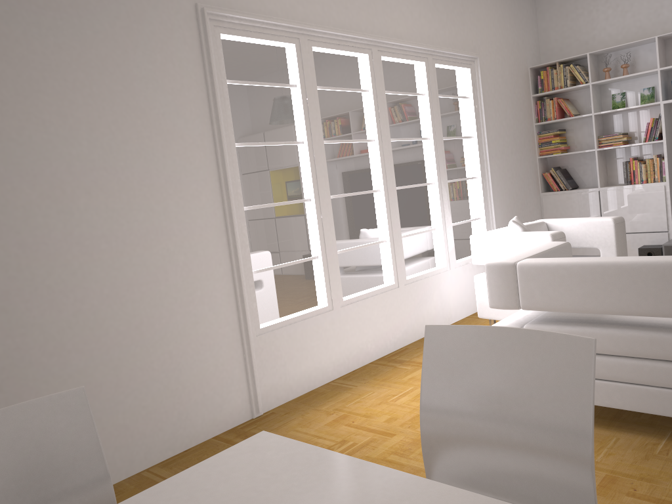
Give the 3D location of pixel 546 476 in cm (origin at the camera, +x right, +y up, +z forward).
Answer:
(51, -58, 142)

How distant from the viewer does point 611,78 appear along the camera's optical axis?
6.16m

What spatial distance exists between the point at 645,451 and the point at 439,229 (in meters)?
2.92

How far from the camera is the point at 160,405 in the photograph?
317 cm

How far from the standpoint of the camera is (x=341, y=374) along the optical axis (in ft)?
13.9

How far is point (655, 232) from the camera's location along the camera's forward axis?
608cm

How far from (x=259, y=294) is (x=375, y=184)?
1464 mm

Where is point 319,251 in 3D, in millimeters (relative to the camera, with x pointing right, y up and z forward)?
(-119, -80, 4143)

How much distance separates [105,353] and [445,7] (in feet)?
14.2

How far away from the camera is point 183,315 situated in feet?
10.8

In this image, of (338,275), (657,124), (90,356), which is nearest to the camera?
(90,356)

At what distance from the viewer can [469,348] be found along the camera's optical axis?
1595mm

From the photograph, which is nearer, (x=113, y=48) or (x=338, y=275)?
(x=113, y=48)

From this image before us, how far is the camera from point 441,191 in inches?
209

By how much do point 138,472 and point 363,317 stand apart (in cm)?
196

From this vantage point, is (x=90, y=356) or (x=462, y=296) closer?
(x=90, y=356)

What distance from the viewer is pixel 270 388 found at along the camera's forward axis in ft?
12.3

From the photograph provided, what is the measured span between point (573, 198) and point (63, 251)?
5530 mm

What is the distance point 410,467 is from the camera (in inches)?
109

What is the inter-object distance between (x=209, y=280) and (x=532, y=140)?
4.70m

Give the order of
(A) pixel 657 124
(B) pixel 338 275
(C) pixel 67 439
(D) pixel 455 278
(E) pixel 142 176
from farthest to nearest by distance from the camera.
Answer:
(A) pixel 657 124
(D) pixel 455 278
(B) pixel 338 275
(E) pixel 142 176
(C) pixel 67 439

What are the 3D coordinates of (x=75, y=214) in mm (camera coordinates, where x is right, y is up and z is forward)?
(-1281, 126, 2865)
